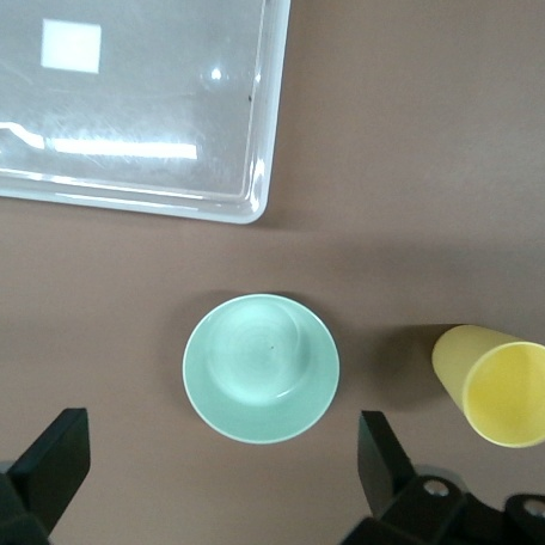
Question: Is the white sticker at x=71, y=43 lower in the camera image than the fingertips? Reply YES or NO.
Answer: NO.

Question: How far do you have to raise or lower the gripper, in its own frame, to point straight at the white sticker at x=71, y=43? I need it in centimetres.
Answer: Move 21.6 centimetres up.

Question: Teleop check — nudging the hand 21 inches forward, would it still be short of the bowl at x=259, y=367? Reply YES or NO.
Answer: NO

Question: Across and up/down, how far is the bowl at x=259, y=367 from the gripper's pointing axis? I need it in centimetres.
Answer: It's 1.6 centimetres to the right and 4.7 centimetres down.

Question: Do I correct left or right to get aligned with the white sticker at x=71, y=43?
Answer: Should be left.

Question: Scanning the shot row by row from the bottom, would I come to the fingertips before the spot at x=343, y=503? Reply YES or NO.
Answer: NO.

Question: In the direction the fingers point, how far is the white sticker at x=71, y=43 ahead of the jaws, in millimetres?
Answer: 216 millimetres in the pointing direction.

